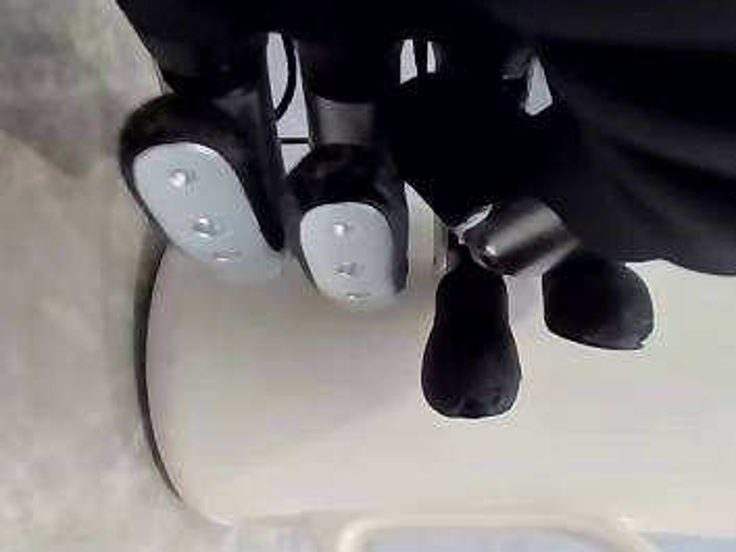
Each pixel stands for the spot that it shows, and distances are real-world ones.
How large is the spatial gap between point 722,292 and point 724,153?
0.08m

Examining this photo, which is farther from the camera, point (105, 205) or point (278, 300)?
point (278, 300)

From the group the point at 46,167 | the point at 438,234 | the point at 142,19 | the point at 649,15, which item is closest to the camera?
the point at 649,15

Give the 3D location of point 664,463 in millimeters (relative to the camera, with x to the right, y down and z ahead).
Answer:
(64, 41, 126)

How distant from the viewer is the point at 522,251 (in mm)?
86

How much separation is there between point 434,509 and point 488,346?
0.05 m

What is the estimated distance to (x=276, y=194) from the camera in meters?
0.10

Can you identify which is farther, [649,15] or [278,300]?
[278,300]

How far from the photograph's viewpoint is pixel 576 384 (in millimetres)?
124

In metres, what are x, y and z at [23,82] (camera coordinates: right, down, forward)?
(-0.046, -0.026, 0.094)

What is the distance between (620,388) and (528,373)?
0.063ft

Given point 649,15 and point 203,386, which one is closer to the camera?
point 649,15

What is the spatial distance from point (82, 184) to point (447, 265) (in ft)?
0.20

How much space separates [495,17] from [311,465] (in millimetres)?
103

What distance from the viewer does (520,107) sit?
0.08 m

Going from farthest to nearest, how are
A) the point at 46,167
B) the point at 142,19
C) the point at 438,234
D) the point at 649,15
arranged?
the point at 438,234 > the point at 46,167 > the point at 142,19 > the point at 649,15

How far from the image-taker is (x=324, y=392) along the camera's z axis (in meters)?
0.13

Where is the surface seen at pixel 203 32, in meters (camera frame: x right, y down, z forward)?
(-0.019, -0.028, 0.078)

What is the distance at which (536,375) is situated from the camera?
0.12 metres

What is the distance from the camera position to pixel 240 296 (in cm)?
13.6

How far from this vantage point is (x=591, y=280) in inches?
3.62

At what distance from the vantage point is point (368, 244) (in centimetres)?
9.7

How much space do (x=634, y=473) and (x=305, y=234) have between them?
0.09 m
